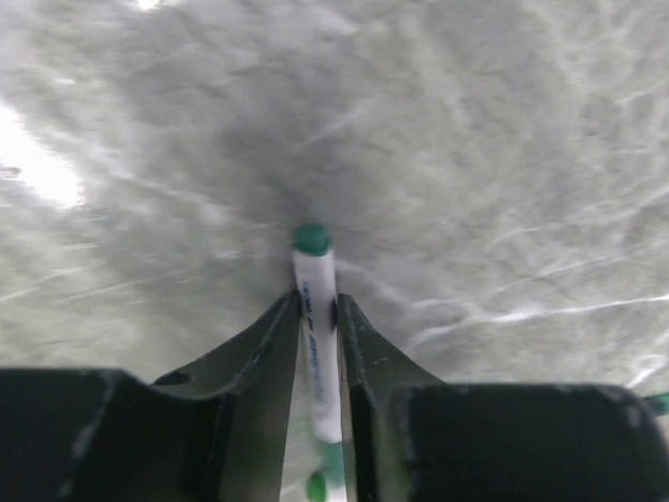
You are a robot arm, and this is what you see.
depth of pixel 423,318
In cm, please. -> Roughly 17.2 cm
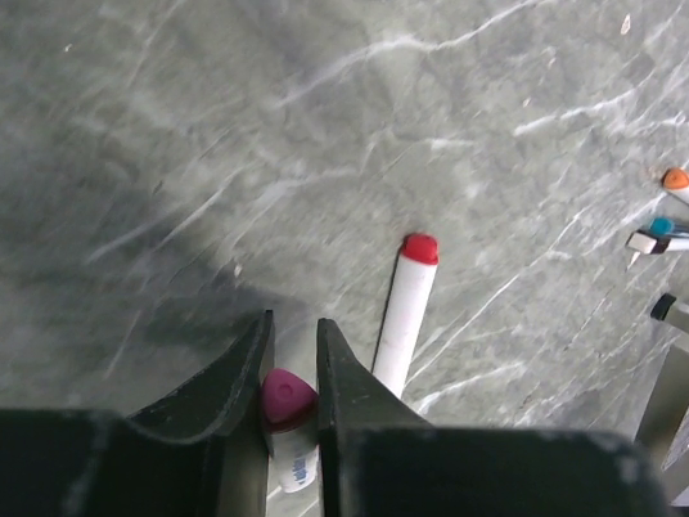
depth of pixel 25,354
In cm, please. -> Roughly 10.9 cm
